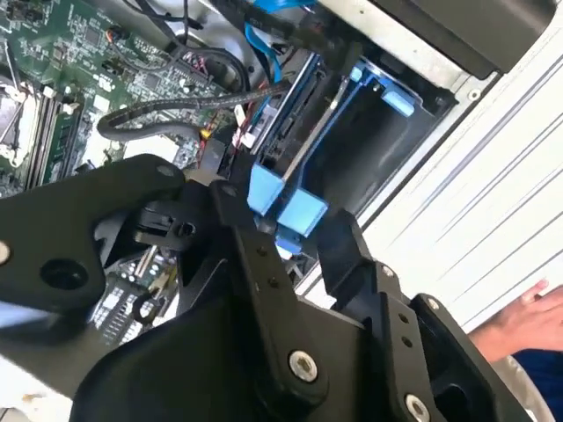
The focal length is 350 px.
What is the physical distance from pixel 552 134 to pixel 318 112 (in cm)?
26.8

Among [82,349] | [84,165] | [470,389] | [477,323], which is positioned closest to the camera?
[82,349]

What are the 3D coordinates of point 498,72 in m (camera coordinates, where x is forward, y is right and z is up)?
(0.147, 0.093, 0.059)

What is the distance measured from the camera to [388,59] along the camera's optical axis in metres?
0.158

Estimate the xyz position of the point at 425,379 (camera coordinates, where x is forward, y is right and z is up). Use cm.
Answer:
(7.7, 3.2, -3.8)

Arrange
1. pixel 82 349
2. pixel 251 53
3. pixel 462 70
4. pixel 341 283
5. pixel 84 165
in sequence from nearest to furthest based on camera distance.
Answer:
pixel 82 349, pixel 341 283, pixel 462 70, pixel 251 53, pixel 84 165

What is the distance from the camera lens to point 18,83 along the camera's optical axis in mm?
324

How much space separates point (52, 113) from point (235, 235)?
0.322 metres

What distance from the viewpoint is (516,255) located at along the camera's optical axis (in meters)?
0.388

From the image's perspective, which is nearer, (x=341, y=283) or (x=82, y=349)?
(x=82, y=349)

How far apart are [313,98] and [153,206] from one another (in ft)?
0.373

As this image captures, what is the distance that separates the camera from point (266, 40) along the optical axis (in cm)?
20.3

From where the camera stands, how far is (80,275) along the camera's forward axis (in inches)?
2.60

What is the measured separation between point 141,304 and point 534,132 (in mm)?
446

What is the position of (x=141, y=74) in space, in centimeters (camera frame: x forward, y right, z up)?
(31.0, -12.4, 12.1)

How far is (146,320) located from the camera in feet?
1.264

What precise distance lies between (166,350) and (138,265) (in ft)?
1.252

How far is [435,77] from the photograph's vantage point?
0.495ft

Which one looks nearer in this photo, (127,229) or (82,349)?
(82,349)

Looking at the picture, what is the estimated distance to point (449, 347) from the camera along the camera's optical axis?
0.322 feet

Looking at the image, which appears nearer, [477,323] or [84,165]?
[84,165]

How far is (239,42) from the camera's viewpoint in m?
0.298

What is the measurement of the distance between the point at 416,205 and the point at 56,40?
0.380 m
